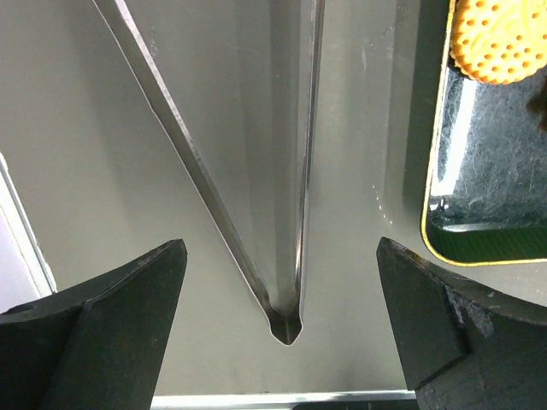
how far is the orange cookie located at (498, 40) away from the gripper tips
Looks like 129 mm.

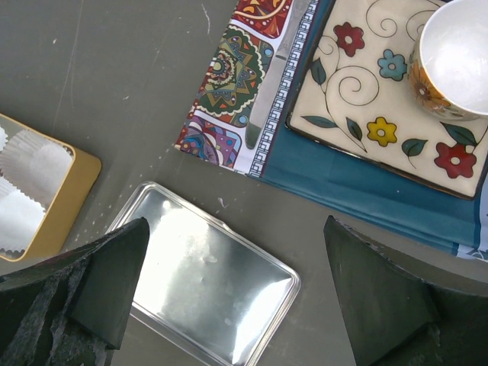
how far is the cup located at (447, 62) away from the gripper tips
Looks like 318 mm.

